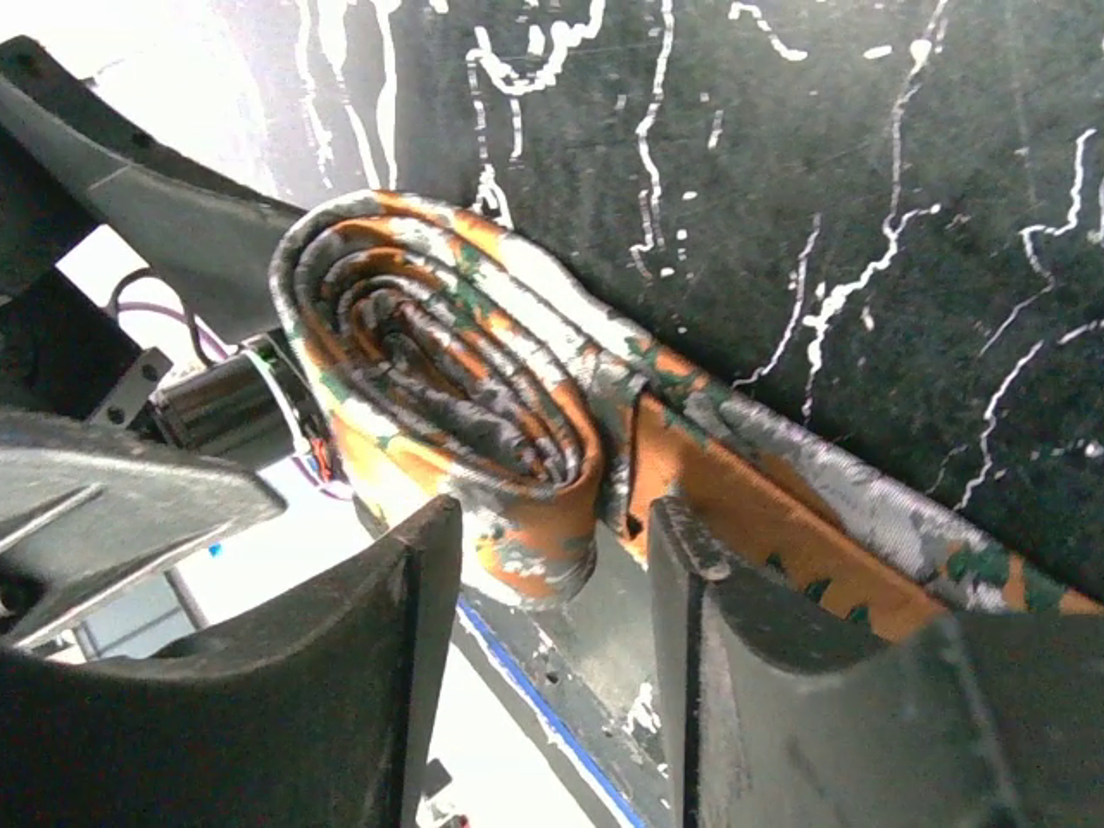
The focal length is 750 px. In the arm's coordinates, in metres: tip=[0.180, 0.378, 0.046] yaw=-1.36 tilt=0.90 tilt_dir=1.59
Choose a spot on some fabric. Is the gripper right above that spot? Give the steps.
Fabric: pixel (504, 397)
Spot straight below the gripper: (570, 498)
Gap right in the image: about -0.031 m
Gap up in the image: about 0.005 m
Image right, in the arm's axes = (cos(yaw), sin(yaw)) = (cos(-1.36), sin(-1.36)) = (0.209, -0.978)
Image up, in the arm's axes = (-sin(yaw), cos(yaw)) = (0.978, 0.209)
Move = gap right * image right + gap up * image up = -0.031 * (0.209, -0.978) + 0.005 * (0.978, 0.209) = (-0.002, 0.031) m
Goal = tip + move = (0.180, 0.378) + (-0.002, 0.031) = (0.178, 0.409) m
Length of the move = sqrt((-0.002)^2 + 0.031^2) = 0.031 m
Lined up (within 0.02 m)? 0.031 >= 0.02, so no
